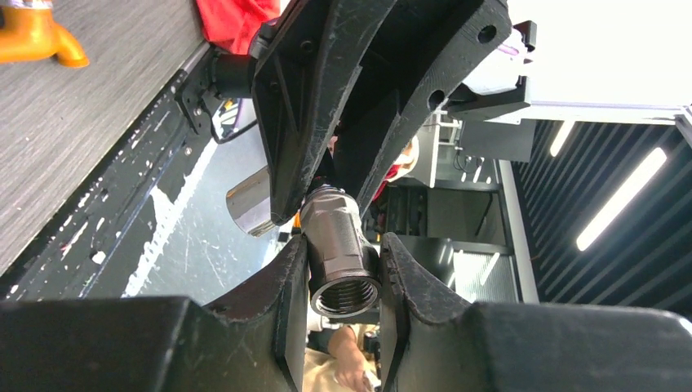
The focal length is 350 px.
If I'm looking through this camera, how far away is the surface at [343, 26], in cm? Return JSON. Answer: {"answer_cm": 12.7}
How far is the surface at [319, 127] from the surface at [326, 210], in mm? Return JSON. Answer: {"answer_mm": 33}
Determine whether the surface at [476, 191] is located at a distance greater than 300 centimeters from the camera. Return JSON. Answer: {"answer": true}
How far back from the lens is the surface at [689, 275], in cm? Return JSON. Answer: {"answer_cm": 215.1}
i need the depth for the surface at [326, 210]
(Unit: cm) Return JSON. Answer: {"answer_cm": 13.8}
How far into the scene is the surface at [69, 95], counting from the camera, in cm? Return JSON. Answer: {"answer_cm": 29.6}
